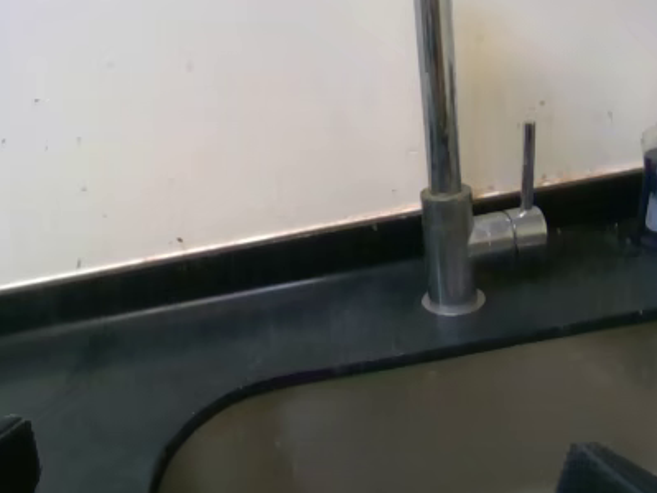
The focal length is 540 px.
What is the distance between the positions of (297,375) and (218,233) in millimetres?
175

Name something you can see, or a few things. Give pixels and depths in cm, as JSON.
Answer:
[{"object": "faucet", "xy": [435, 132], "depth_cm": 38.3}]

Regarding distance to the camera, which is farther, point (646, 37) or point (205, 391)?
point (646, 37)

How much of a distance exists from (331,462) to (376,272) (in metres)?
0.176

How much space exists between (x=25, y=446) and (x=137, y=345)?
15.03 inches

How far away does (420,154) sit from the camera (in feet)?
1.627

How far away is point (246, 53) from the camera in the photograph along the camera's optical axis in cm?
45.2

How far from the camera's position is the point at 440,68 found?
1.200 ft

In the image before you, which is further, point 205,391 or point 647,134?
point 647,134

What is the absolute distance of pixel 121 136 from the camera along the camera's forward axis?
1.512ft

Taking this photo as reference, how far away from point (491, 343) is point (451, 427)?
2.79 inches

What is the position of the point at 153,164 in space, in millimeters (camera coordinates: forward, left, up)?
(472, 155, 73)

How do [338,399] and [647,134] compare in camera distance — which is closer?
[338,399]

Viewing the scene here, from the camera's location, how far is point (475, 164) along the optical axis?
1.677 ft

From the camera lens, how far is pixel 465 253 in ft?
1.342

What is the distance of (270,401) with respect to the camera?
1.249 ft

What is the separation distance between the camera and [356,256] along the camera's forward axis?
0.503 metres

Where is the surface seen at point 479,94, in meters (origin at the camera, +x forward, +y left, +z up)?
(0.491, -0.133, 0.133)
